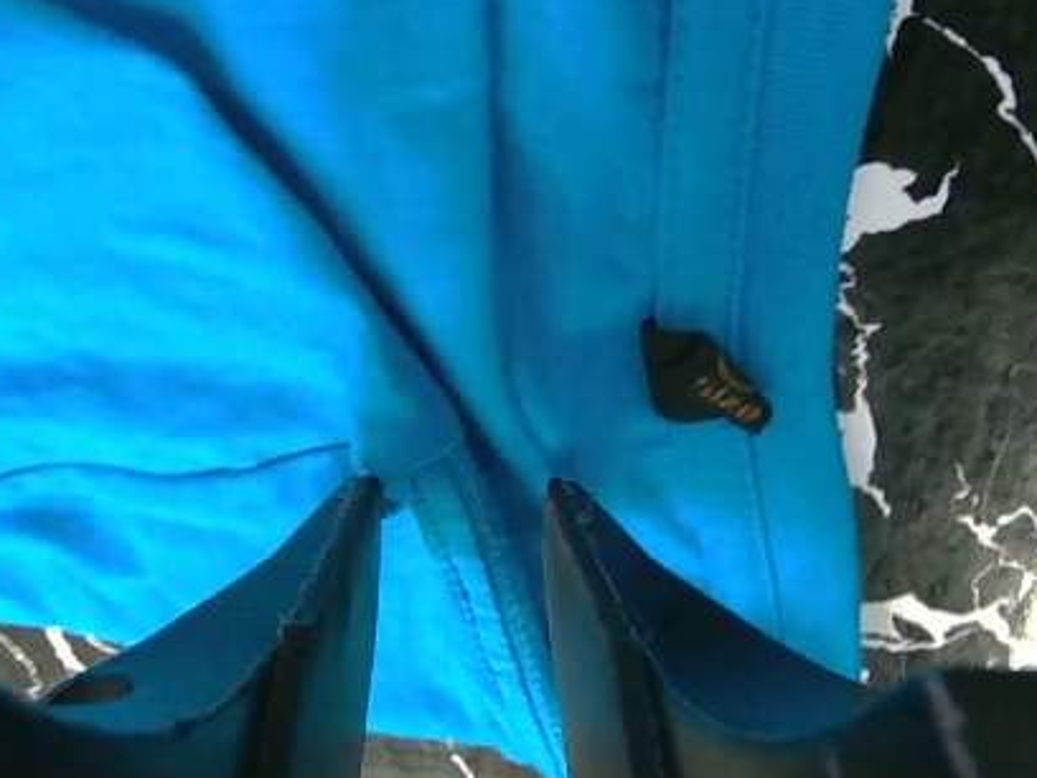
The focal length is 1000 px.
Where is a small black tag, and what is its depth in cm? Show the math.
Position in the image: (702, 375)
Edges: (647, 366), (767, 399)
Size in pixels = sqrt((767 - 647)^2 + (399 - 366)^2) = 124 px
Actual size ≈ 1.6 cm
Distance = focal length * actual size / size in pixels = 1000 * 1.6 / 124 = 12.9 cm
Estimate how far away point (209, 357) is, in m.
0.140
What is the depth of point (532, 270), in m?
0.123
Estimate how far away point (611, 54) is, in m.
0.106
